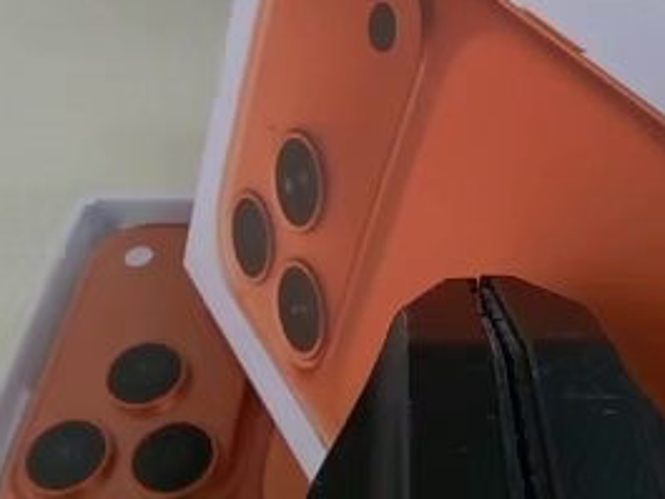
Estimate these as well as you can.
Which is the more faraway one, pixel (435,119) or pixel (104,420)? Looks like pixel (104,420).
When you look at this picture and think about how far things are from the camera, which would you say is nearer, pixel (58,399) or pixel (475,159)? The nearer one is pixel (475,159).
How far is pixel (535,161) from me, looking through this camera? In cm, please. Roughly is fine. Pixel (535,161) sits about 11 cm away.
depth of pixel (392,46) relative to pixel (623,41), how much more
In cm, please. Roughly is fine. My estimate is 3 cm.
